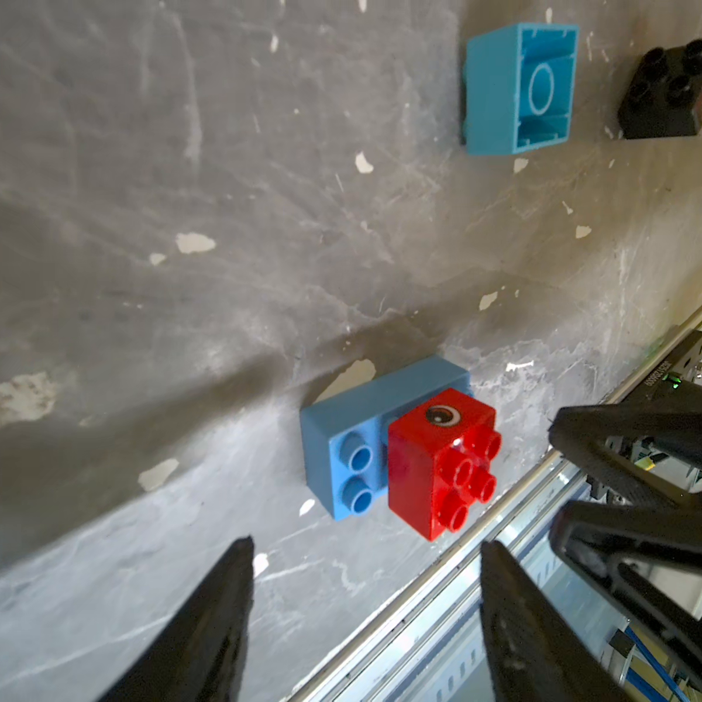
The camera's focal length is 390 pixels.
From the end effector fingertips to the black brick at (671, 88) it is 232 millimeters.
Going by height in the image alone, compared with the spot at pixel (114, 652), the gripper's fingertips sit higher.
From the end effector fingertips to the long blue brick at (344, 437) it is 34 millimeters.
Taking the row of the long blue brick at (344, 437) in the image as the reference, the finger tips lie below it.
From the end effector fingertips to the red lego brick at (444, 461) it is 35 millimeters.
